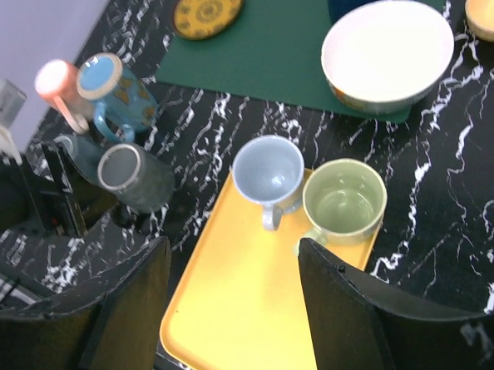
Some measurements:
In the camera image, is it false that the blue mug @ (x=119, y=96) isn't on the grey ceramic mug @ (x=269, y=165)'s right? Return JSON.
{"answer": "no"}
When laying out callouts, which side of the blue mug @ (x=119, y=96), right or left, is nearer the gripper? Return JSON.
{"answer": "right"}
